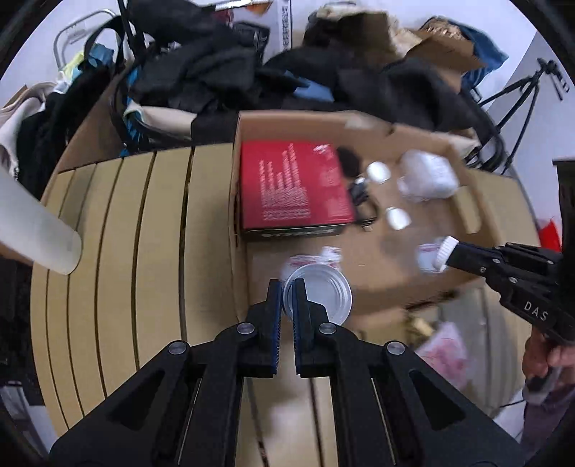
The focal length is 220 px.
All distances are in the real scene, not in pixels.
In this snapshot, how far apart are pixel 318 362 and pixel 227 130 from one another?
0.312m

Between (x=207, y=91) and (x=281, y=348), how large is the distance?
37.5 centimetres

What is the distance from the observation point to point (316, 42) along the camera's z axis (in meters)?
0.436

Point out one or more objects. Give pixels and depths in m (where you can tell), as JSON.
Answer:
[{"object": "red carton", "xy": [293, 186], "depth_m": 0.207}, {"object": "clear round container", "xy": [318, 295]}, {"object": "tripod", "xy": [518, 86]}, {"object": "slatted wooden table", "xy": [125, 252], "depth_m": 0.198}, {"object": "open cardboard box", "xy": [383, 263], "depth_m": 0.226}, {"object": "white bottle", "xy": [36, 230]}]

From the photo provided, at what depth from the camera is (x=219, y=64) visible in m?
0.273

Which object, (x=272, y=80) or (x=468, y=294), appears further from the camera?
(x=272, y=80)

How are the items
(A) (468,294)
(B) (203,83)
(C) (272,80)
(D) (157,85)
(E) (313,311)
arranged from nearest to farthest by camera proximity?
(E) (313,311) < (A) (468,294) < (D) (157,85) < (B) (203,83) < (C) (272,80)

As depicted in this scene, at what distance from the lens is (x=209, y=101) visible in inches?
12.03

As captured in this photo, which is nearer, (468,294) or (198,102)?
(468,294)

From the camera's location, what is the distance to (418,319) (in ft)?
0.609

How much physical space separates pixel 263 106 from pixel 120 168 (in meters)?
0.238

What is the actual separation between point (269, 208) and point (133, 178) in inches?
7.69

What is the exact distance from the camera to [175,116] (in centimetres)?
29.0

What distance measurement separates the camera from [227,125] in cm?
29.1

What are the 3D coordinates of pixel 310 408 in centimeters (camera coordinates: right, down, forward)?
(2.4, 17.2, 16.0)

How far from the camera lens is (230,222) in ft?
0.532

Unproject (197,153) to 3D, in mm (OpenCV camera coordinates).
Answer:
(-115, -99, 261)

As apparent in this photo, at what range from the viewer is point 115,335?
0.160m
